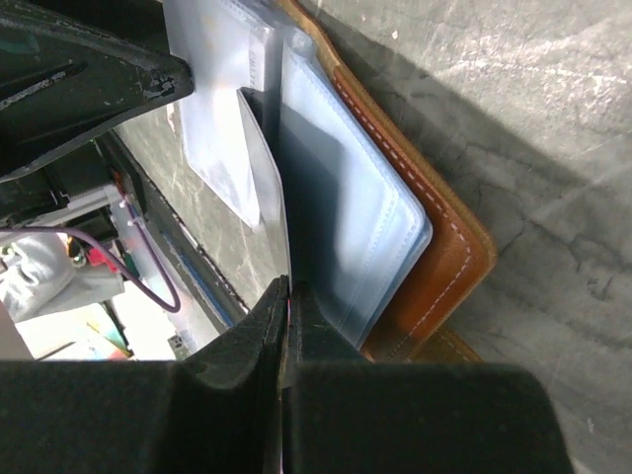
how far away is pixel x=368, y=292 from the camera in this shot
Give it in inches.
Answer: 5
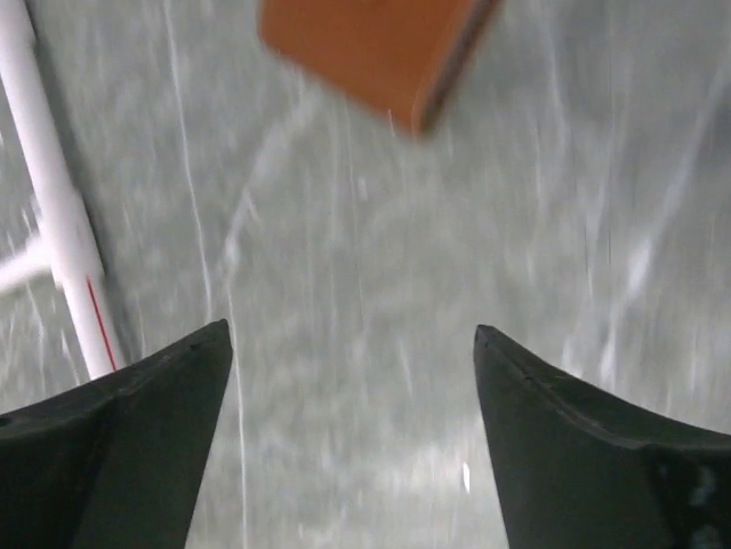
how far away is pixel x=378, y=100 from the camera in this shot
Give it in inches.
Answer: 9
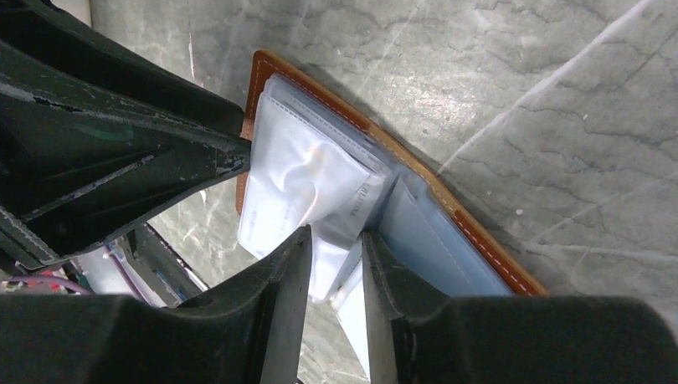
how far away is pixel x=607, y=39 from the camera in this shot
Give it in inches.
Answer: 3
